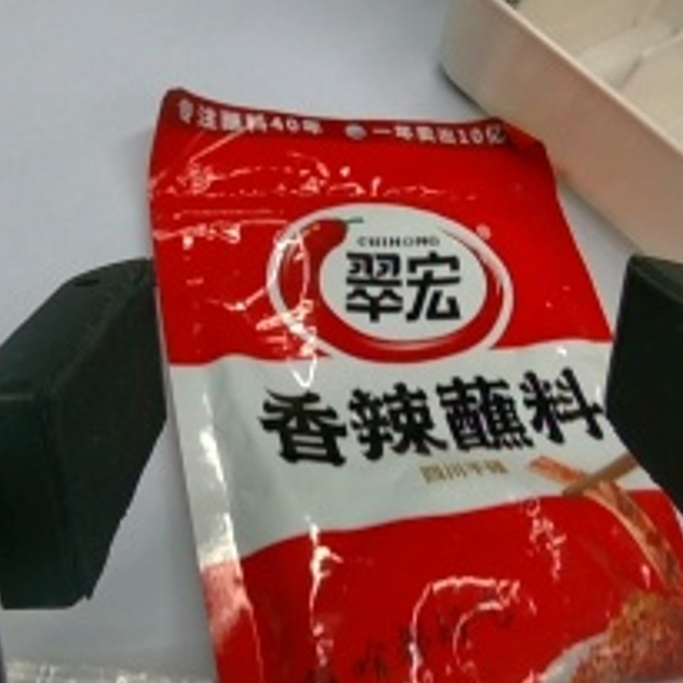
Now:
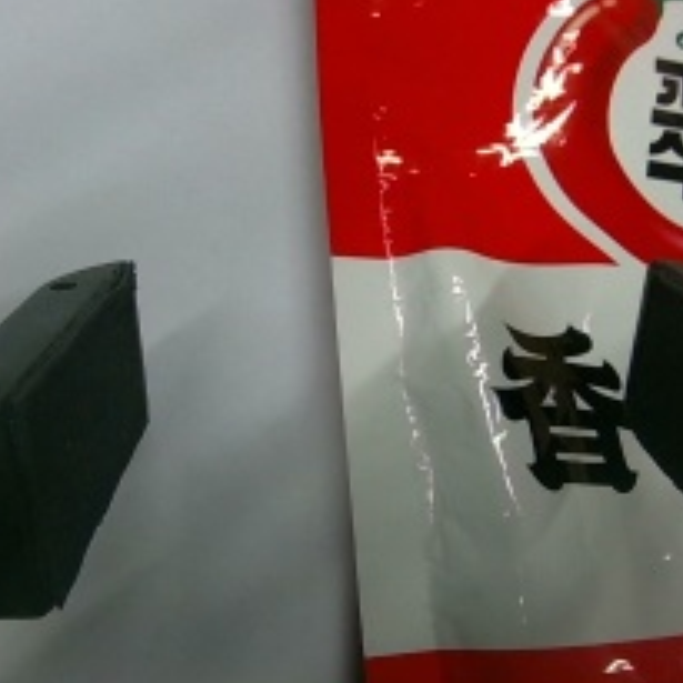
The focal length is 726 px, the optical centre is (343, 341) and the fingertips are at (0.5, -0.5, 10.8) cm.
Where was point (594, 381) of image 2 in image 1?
[321, 415]
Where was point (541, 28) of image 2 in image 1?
[278, 243]
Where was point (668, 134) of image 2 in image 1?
[357, 289]
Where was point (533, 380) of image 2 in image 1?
[282, 414]
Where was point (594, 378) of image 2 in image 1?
[321, 414]
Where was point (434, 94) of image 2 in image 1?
[221, 281]
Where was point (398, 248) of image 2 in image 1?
[205, 356]
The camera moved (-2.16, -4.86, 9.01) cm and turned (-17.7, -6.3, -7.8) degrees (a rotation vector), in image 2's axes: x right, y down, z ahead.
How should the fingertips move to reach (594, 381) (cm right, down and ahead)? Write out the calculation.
In image 1: (321, 415)
Lens distortion: small
With the camera's turn undone = (321, 415) rotated by (17.7, 6.3, 7.8) degrees = (407, 190)
Shift in y = 190 - 381 = -191 px
Pixels from centre = 190 - 341 = -151 px
Depth = (focal length * move down - pixels from centre * move ahead) / shift = (726 * (-4.86) - (-151) * 9.01) / (-191) = (-3528.36 - (-1360.51)) / (-191) = -2167.85 / (-191) = 11.3 cm
Right of the camera = (x - centre x) * depth / focal length = (594 - 343) * 11.3 / 726 = 3.9 cm
Down from the camera = (y - centre y) * depth / focal length = (381 - 341) * 11.3 / 726 = 0.6 cm
From the fingertips = (right, down, depth) - fingertips = (3.9, 0.6, 11.3) - (0.5, -0.5, 10.8) = (3.4, 1.1, 0.5) cm
Between the fingers? maybe
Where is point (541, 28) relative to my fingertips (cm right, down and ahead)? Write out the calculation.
In image 1: (278, 243)
Lens distortion: small
With the camera's turn undone = (278, 243) rotated by (17.7, 6.3, 7.8) degrees = (388, -6)
Shift in x = 388 - 541 = -153 px
Pixels from centre = 388 - 343 = 45 px
Depth = (focal length * move right - pixels from centre * move ahead) / shift = (726 * (-2.16) - 45 * 9.01) / (-153) = (-1568.16 - 405.45) / (-153) = -1973.61 / (-153) = 12.9 cm
Right of the camera = (x - centre x) * depth / focal length = (541 - 343) * 12.9 / 726 = 3.5 cm
Down from the camera = (y - centre y) * depth / focal length = (28 - 341) * 12.9 / 726 = -5.6 cm
From the fingertips = (right, down, depth) - fingertips = (3.5, -5.6, 12.9) - (0.5, -0.5, 10.8) = (3.0, -5.1, 2.1) cm
Between the fingers? no
